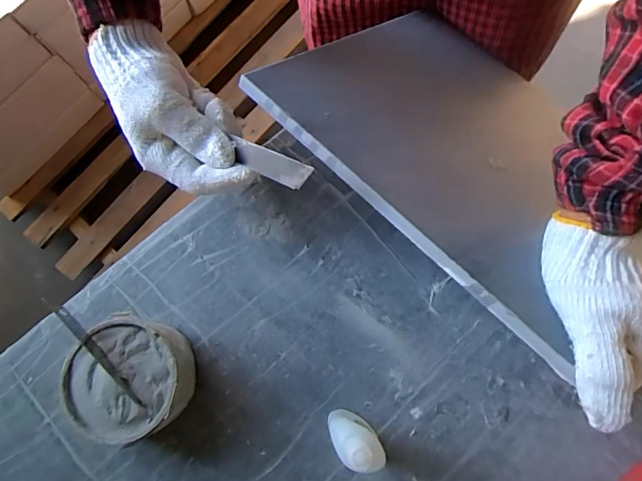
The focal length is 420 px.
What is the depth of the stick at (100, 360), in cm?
29.8
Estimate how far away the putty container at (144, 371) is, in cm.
31.5
